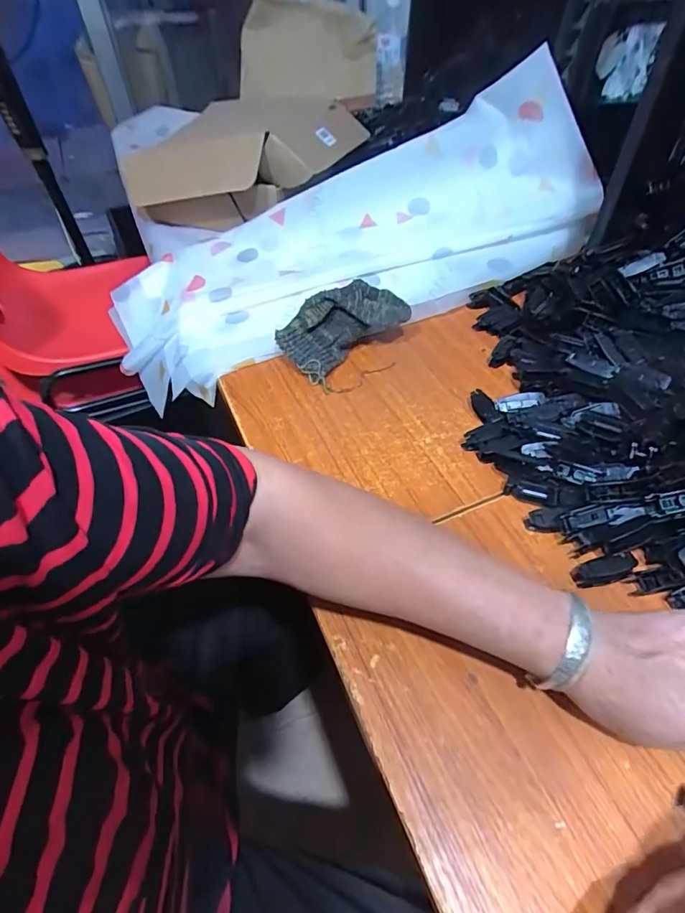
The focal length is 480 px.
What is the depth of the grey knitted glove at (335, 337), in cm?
55.0
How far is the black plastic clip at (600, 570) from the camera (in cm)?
37.9
